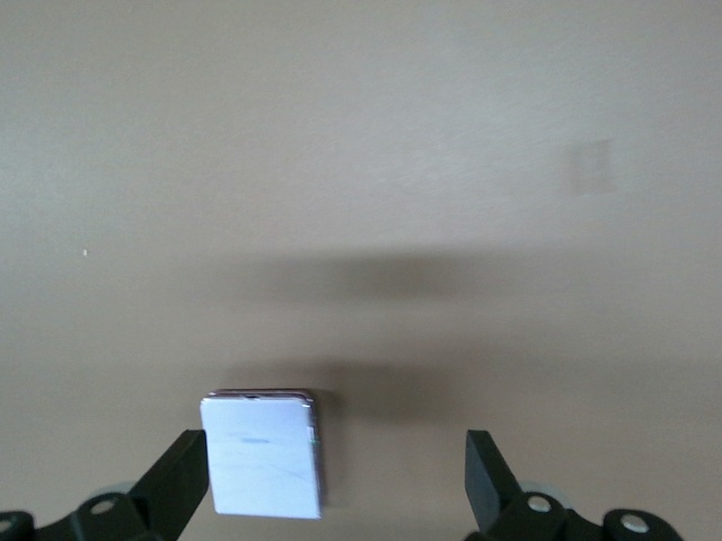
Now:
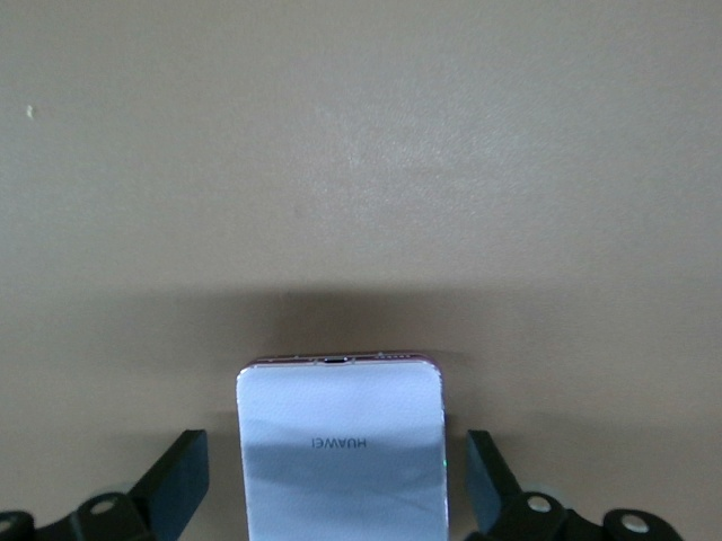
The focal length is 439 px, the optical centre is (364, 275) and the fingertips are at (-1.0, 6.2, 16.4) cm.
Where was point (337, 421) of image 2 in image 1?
[253, 429]
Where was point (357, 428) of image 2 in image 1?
[263, 434]
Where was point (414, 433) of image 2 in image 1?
[293, 437]
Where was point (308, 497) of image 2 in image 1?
[241, 469]
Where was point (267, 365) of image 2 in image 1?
[217, 398]
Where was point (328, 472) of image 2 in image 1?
[251, 456]
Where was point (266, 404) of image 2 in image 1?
[216, 419]
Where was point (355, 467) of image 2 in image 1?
[264, 454]
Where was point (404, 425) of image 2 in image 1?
[288, 433]
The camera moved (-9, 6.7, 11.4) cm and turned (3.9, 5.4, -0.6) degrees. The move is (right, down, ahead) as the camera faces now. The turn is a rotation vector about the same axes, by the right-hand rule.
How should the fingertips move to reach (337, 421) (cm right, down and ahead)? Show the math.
In image 1: (253, 429)
Lens distortion: small
Without the rotation = (253, 429) rotated by (-3.9, -5.4, 0.6) degrees = (202, 467)
Parallax in x = 202 - 337 = -135 px
Pixels from centre = 202 - 364 = -162 px
Depth = (focal length × move right - pixels from centre × move ahead) / parallax = (439 × (-9) - (-162) × 11.4) / (-135) = (-3951 - (-1846.8)) / (-135) = -2104.2 / (-135) = 15.6 cm
Right of the camera = (x - centre x) × depth / focal length = (337 - 364) × 15.6 / 439 = -1.0 cm
Down from the camera = (y - centre y) × depth / focal length = (421 - 275) × 15.6 / 439 = 5.2 cm
Offset = (right, down, depth) - fingertips = (-1.0, 5.2, 15.6) - (-1.0, 6.2, 16.4) = (0.0, -1.0, -0.8) cm
Would the fingertips close on that exact spot? maybe
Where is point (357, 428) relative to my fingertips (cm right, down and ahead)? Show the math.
In image 1: (263, 434)
Lens distortion: small
Without the rotation = (263, 434) rotated by (-3.9, -5.4, 0.6) degrees = (213, 472)
Parallax in x = 213 - 357 = -144 px
Pixels from centre = 213 - 364 = -151 px
Depth = (focal length × move right - pixels from centre × move ahead) / parallax = (439 × (-9) - (-151) × 11.4) / (-144) = (-3951 - (-1721.4)) / (-144) = -2229.6 / (-144) = 15.5 cm
Right of the camera = (x - centre x) × depth / focal length = (357 - 364) × 15.5 / 439 = -0.2 cm
Down from the camera = (y - centre y) × depth / focal length = (428 - 275) × 15.5 / 439 = 5.4 cm
Offset = (right, down, depth) - fingertips = (-0.2, 5.4, 15.5) - (-1.0, 6.2, 16.4) = (0.8, -0.8, -0.9) cm
Would the fingertips close on that exact spot? yes
